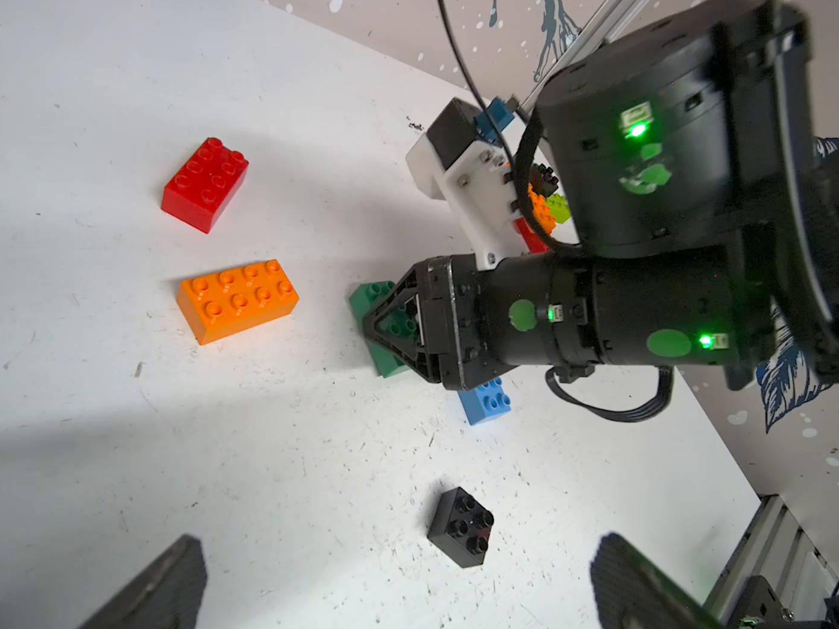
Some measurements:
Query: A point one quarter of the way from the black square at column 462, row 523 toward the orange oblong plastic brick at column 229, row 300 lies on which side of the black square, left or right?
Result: left
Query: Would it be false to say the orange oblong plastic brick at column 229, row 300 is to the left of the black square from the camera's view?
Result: no
